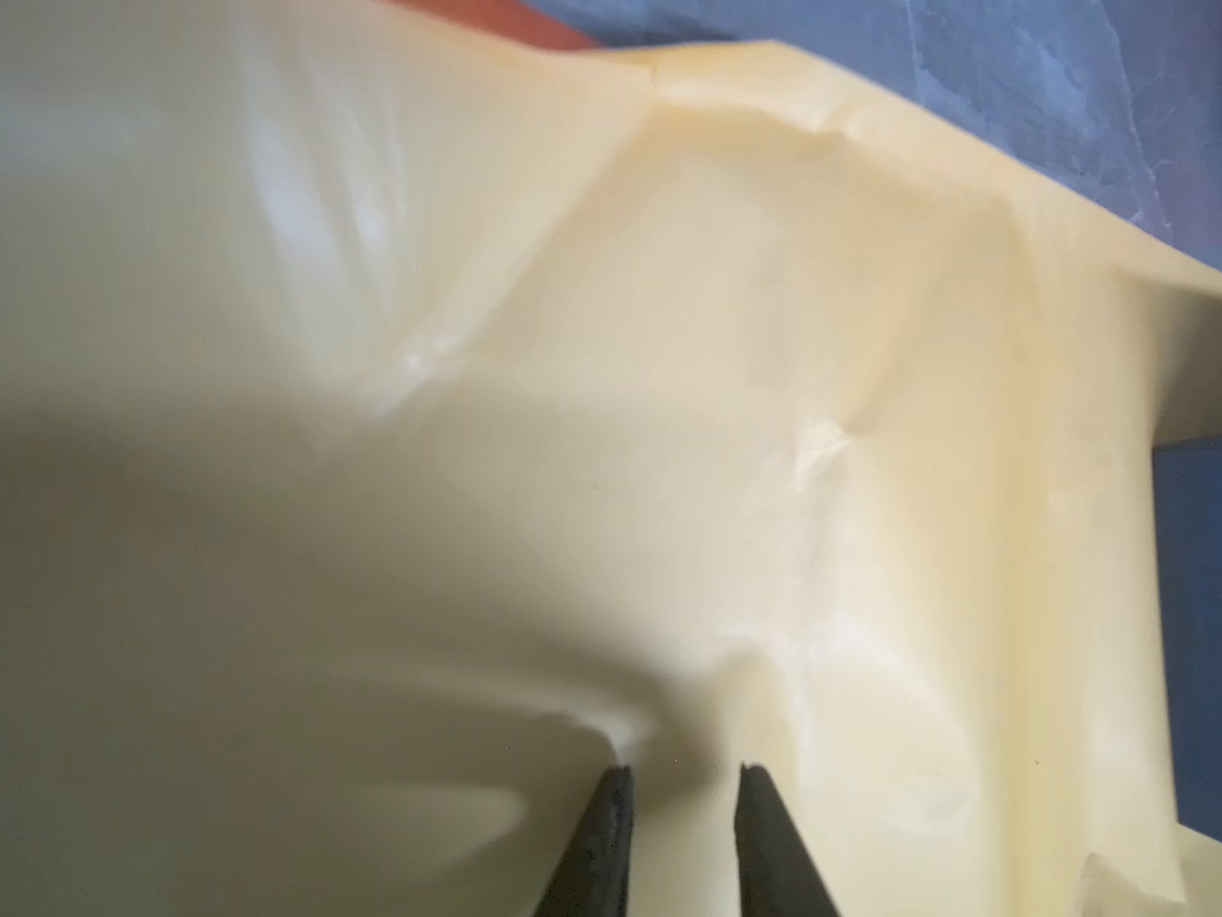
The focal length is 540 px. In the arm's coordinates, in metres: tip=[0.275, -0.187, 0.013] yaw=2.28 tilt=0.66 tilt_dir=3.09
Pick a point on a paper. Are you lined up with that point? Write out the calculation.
Paper: at (528, 416)
Spot straight below the gripper: (674, 790)
Error right in the image ≈ -0.026 m
Error up in the image ≈ 0.062 m
Image right, in the arm's axes = (cos(yaw), sin(yaw)) = (cos(2.28), sin(2.28)) = (-0.651, 0.759)
Image up, in the arm's axes = (-sin(yaw), cos(yaw)) = (-0.759, -0.651)
Move = error right × image right + error up × image up = -0.026 × (-0.651, 0.759) + 0.062 × (-0.759, -0.651) = (-0.030, -0.060) m
Target = tip + move = (0.275, -0.187) + (-0.030, -0.060) = (0.245, -0.247) m
Length of the move = √((-0.030)² + (-0.060)²) = 0.067 m
Lined up (within 0.02 m)? 0.067 ≥ 0.02, so no
